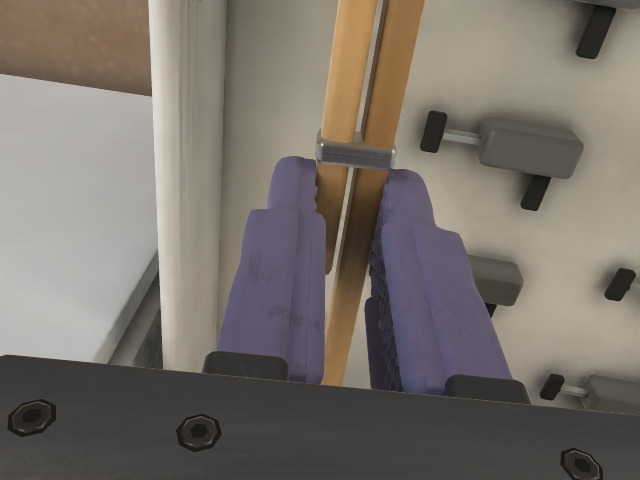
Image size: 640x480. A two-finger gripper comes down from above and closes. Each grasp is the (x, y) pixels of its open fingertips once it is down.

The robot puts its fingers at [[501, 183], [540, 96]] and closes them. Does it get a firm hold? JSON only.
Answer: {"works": true}

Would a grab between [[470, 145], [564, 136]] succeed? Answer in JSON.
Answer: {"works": false, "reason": "too_narrow"}

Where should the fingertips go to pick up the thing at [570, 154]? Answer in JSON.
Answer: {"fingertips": [[483, 175], [509, 97]]}

